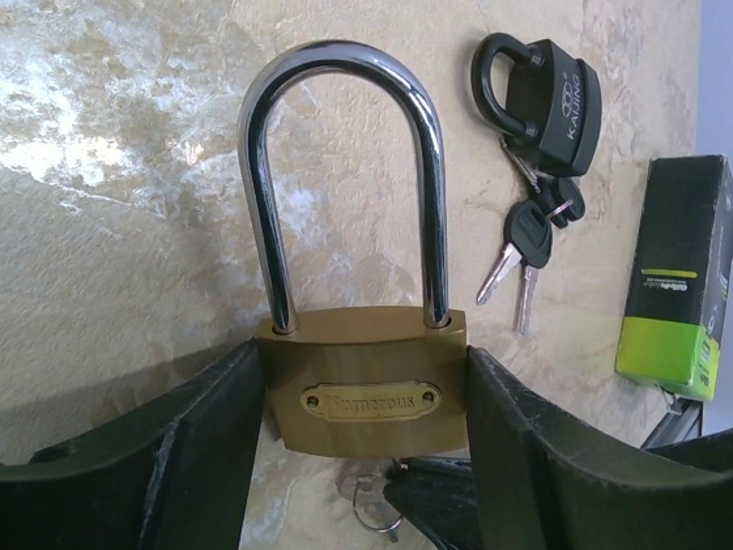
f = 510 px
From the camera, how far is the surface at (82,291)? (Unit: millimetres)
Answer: The surface at (82,291) sits about 121 mm away.
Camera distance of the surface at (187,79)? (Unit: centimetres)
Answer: Close to 13.4 cm.
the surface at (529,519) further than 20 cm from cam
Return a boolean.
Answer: False
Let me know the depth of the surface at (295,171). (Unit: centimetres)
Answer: 16.1 cm, roughly.
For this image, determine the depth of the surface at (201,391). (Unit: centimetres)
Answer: Depth: 10.8 cm.
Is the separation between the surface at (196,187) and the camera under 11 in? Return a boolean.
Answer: True
